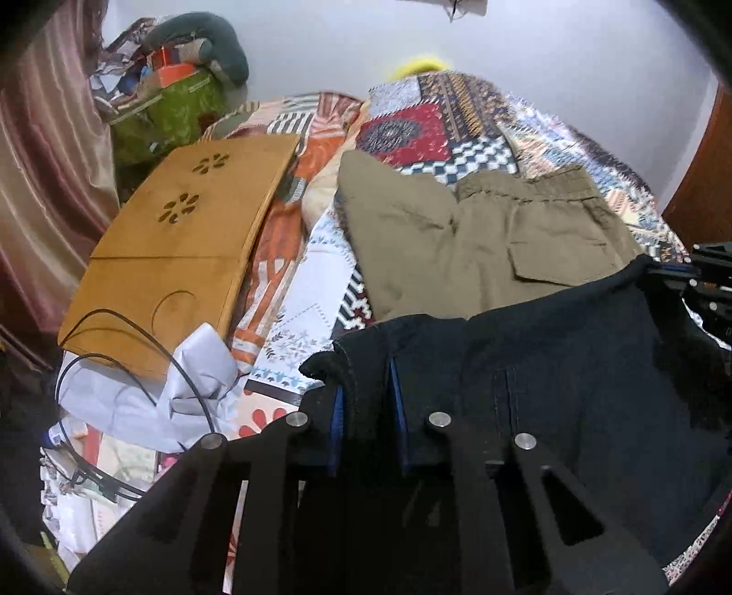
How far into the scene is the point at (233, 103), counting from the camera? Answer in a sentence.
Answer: Looking through the camera, the point at (233, 103) is about 42.6 in away.
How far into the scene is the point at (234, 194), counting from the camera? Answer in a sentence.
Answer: Looking through the camera, the point at (234, 194) is about 14.7 in away.
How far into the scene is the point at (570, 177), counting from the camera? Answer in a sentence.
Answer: Looking through the camera, the point at (570, 177) is about 9.5 in away.
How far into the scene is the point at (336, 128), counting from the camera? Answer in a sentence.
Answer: Looking through the camera, the point at (336, 128) is about 24.2 in away.
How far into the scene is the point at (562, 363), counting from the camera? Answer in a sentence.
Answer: Looking through the camera, the point at (562, 363) is about 5.0 in away.
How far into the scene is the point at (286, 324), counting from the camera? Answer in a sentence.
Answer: Looking through the camera, the point at (286, 324) is about 7.1 in away.
